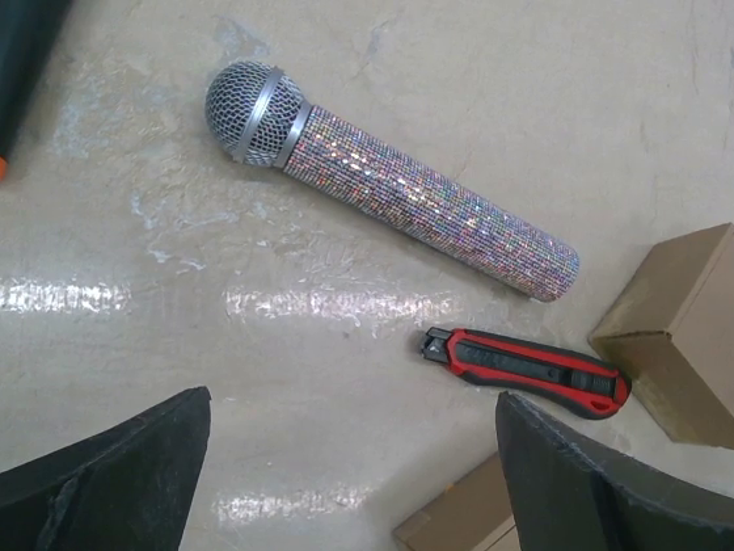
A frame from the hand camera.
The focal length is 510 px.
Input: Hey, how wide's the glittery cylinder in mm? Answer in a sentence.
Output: In reality, the glittery cylinder is 38 millimetres wide.
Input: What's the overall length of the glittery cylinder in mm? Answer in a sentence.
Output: The maximum extent of the glittery cylinder is roughly 182 millimetres.
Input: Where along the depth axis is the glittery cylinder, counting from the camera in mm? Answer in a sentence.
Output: The glittery cylinder lies at roughly 264 millimetres from the camera.
